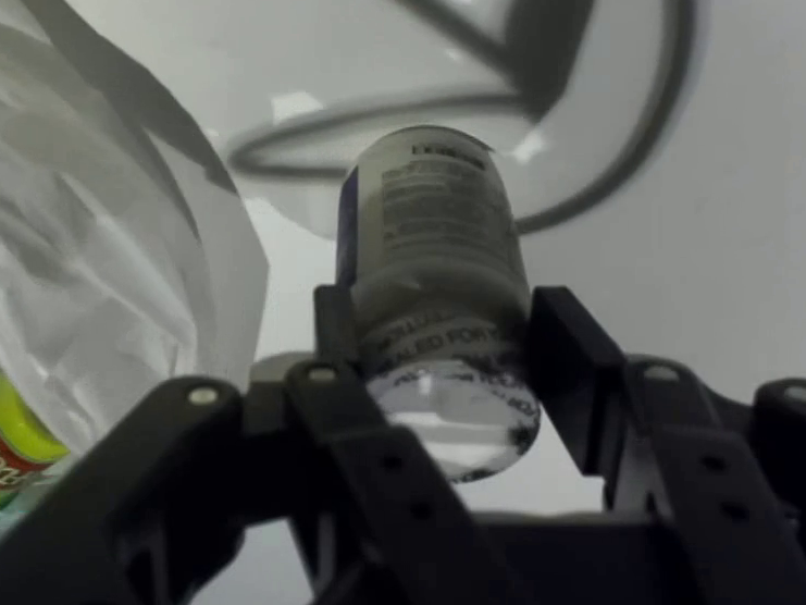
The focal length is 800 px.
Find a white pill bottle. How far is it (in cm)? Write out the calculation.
Position in the image: (437, 212)
Edge pixels: (397, 129), (479, 478)
Size in the image = sqrt((479 - 397)**2 + (478 - 129)**2) = 359 px
Real size ~ 8.8 cm
Distance = focal length * real size / size in the image = 800 * 8.8 / 359 = 19.6 cm
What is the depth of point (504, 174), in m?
0.224
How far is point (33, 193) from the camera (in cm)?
17.8
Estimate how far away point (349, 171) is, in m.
0.214
